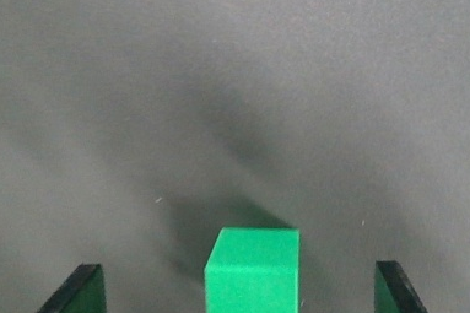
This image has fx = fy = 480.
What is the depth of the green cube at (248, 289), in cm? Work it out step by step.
Real size ≈ 3.5 cm
Opposite edges: (205, 289), (298, 290)
Size in pixels = √((298 − 205)² + (290 − 289)²) = 93 px
Distance = focal length × real size ÷ size in pixels = 480 × 3.5 ÷ 93 = 18.1 cm
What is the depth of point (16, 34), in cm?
20.0
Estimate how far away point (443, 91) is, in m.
0.19
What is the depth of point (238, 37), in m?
0.19
